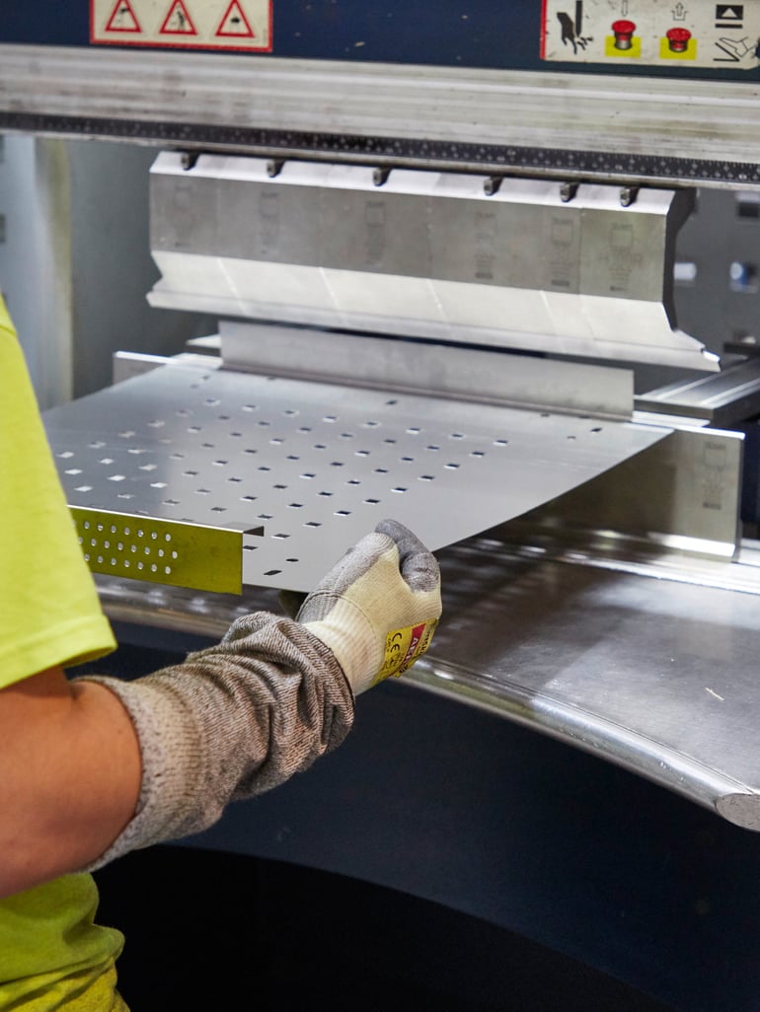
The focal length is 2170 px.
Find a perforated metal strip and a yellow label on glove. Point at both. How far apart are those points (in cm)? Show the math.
Perforated metal strip: pixel (161, 550), depth ≈ 160.6 cm
Yellow label on glove: pixel (406, 648), depth ≈ 153.4 cm
Offset across the image ≈ 19.2 cm
Depth offset = 160.6 - 153.4 = 7.2 cm
Straight-line distance = √(offset across the image² + depth offset²) = √(19.2² + 7.2²) = 20.5 cm
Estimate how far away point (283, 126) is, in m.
2.008
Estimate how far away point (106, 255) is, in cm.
232.4
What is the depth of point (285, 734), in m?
1.339
